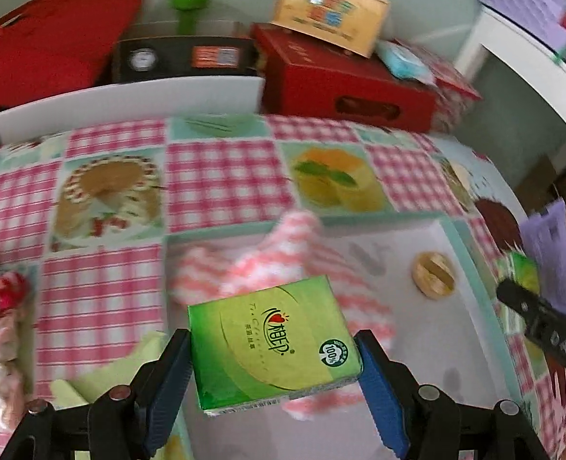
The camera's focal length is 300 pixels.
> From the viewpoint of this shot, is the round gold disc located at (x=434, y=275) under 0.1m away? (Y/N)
N.
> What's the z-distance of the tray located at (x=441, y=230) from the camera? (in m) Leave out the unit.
0.306
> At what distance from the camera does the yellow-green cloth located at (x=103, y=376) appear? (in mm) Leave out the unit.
165
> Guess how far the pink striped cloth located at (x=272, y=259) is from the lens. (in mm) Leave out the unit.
181
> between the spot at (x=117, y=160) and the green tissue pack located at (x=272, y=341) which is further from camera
spot at (x=117, y=160)
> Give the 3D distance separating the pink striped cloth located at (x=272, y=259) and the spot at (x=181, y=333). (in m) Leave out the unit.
0.088
